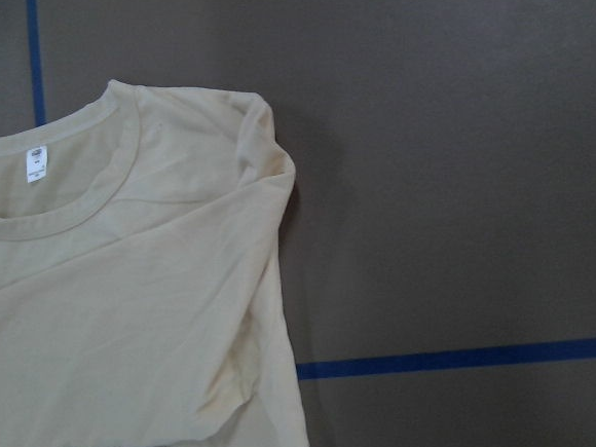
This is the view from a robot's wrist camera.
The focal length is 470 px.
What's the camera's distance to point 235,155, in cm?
about 31.2 cm
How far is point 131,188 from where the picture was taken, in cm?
about 33.7 cm
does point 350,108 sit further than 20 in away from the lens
no
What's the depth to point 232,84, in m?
about 0.318 m
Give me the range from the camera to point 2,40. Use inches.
about 15.2 in
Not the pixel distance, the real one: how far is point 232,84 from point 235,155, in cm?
about 4.9 cm
